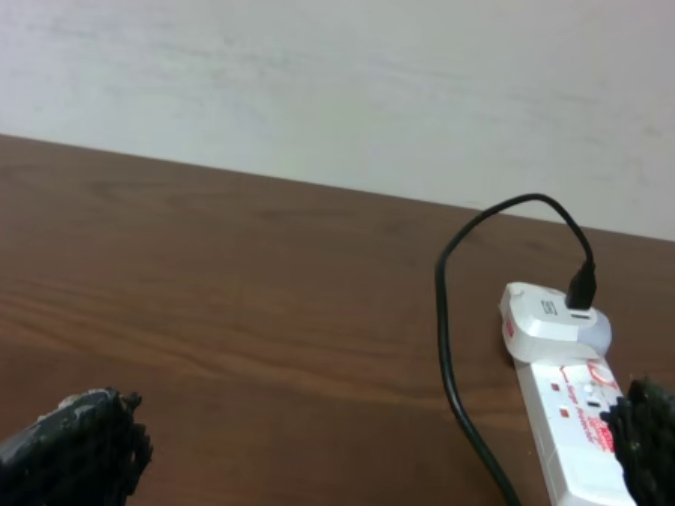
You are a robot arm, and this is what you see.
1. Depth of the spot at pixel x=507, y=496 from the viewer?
Approximately 26.9 cm.
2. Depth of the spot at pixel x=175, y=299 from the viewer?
Approximately 40.3 cm.
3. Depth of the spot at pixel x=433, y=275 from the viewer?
Approximately 46.5 cm.
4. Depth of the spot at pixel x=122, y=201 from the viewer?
Approximately 54.5 cm.
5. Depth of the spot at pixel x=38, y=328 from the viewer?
Approximately 36.3 cm.
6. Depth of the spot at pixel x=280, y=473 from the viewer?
Approximately 27.5 cm.
